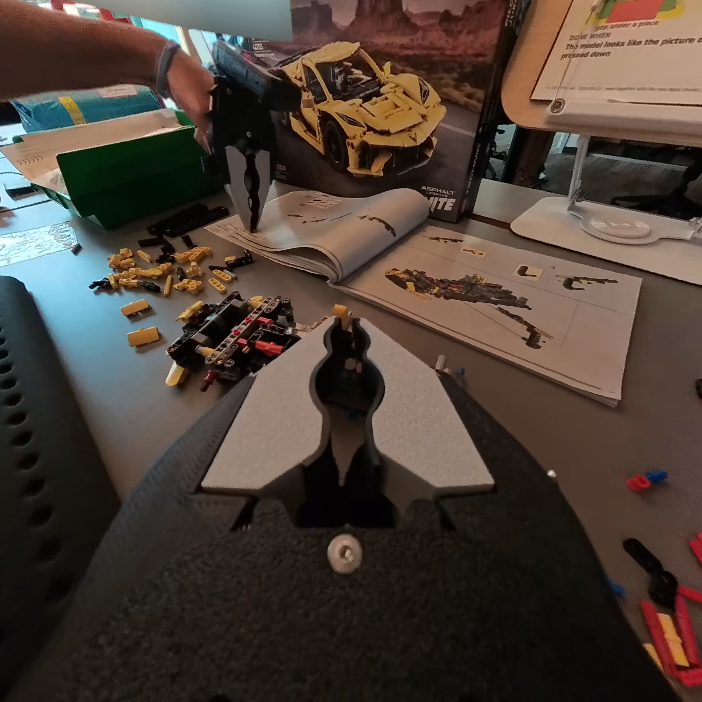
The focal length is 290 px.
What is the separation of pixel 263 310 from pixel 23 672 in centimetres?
22.3

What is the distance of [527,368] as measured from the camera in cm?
23.5

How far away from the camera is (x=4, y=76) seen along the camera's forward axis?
0.29 m

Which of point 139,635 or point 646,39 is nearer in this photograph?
point 139,635

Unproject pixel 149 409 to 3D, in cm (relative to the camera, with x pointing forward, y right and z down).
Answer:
(22.4, -15.3, 4.4)

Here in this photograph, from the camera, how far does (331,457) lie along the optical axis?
0.19 metres

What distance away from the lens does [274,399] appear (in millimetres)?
87

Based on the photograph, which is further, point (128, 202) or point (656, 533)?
point (128, 202)

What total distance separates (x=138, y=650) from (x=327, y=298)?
291 millimetres

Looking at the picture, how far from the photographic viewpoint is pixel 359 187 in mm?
481

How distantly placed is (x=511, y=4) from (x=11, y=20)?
466 millimetres

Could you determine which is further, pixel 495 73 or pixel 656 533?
pixel 495 73

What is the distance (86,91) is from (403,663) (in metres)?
1.40

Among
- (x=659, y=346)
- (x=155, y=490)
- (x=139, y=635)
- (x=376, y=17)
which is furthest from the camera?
(x=376, y=17)

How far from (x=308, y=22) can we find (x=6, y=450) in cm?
55.6

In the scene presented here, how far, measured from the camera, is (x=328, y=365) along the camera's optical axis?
0.11 metres

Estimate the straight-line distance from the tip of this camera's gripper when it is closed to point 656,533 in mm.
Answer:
198

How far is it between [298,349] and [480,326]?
0.21 m

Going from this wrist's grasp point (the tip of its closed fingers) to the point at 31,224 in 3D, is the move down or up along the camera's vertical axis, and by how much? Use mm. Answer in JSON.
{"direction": "up", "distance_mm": 193}

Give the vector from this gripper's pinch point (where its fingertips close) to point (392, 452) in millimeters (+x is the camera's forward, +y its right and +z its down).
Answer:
(-81, 11, 40)

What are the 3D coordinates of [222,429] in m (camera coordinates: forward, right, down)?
(0.077, -0.034, 0.020)

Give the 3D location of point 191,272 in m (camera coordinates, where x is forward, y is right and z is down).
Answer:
(0.347, -0.188, -0.092)

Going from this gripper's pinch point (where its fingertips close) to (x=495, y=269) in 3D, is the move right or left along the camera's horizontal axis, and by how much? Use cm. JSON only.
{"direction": "right", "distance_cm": 16.5}

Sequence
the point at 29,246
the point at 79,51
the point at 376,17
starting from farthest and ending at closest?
the point at 29,246 → the point at 376,17 → the point at 79,51

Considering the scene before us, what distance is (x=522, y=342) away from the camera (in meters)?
0.26

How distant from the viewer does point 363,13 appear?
34.6 cm

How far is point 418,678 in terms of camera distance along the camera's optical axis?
0.124ft
